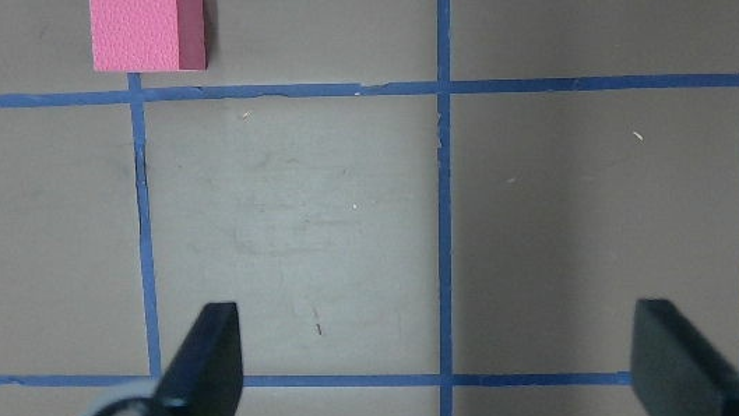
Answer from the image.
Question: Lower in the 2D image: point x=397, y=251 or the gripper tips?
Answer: The gripper tips are lower in the 2D image.

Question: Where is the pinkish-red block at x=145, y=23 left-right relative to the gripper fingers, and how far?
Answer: Best guess: 18.3 centimetres left.

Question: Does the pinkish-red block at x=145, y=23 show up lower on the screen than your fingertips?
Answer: No.

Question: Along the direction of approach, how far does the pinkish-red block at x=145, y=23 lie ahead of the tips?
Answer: Something like 29.9 centimetres.

